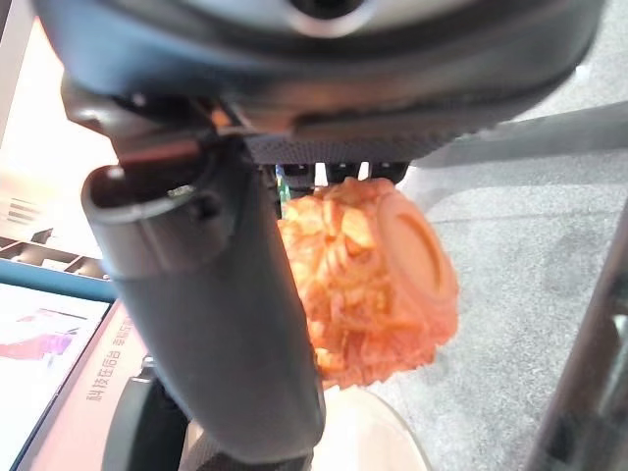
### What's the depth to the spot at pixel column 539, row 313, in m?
Depth: 0.438 m.

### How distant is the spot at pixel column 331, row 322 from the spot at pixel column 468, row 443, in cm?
About 53.9 cm.

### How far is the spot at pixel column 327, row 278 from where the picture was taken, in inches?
Roughly 3.6 in from the viewpoint.

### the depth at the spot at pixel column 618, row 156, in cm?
Roughly 41.5 cm.

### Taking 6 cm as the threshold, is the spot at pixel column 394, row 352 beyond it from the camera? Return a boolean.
True

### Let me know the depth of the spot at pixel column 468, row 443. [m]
Approximately 0.472 m.

